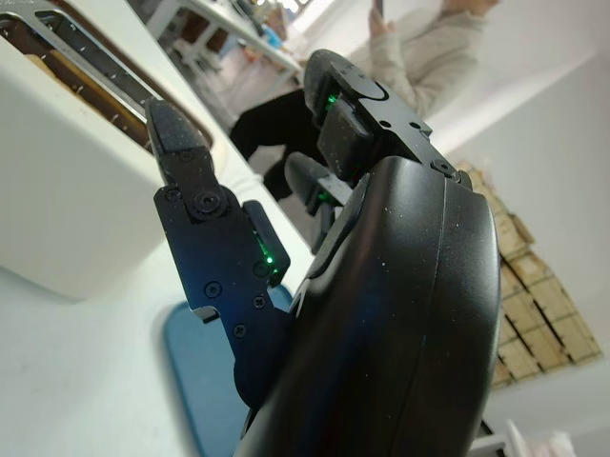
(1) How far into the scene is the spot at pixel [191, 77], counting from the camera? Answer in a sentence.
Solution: Looking through the camera, the spot at pixel [191, 77] is about 3.004 m away.
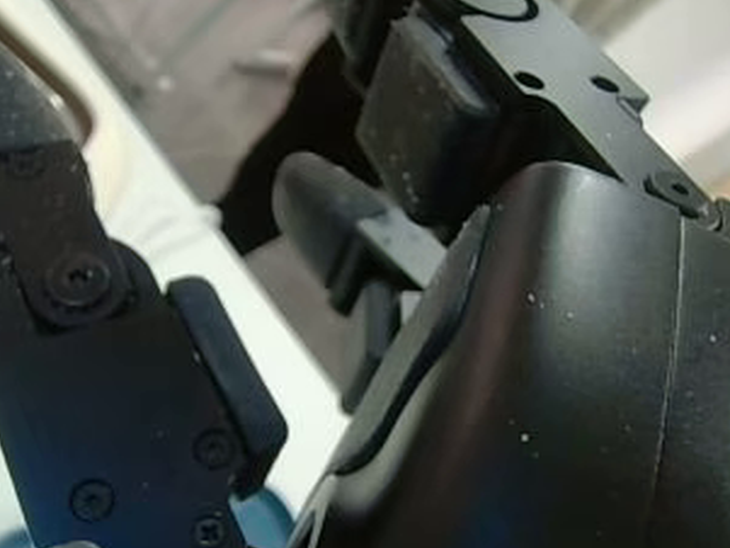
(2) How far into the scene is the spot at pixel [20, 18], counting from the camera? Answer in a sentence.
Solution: Looking through the camera, the spot at pixel [20, 18] is about 0.246 m away.
